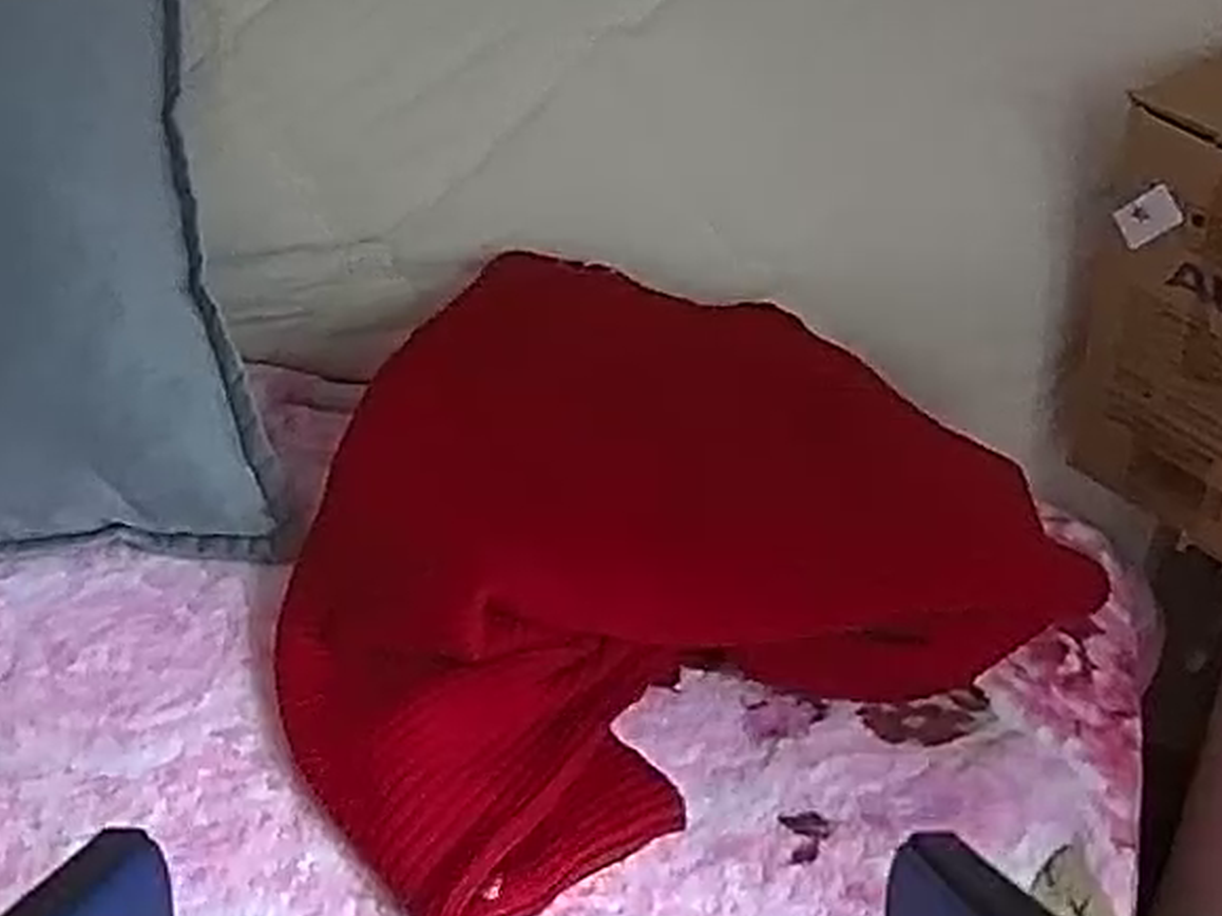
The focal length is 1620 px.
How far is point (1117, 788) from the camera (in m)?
0.69
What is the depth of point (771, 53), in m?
0.79
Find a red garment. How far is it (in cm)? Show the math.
Position in the image: (627, 524)
Edge pixels: (270, 707), (909, 398)
Size in the image = sqrt((909 - 270)**2 + (707 - 398)**2) = 710 px
Actual size ~ 33.5 cm
Distance from the camera = focal length * actual size / size in the image = 1620 * 33.5 / 710 = 76.4 cm
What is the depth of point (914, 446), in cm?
74.4
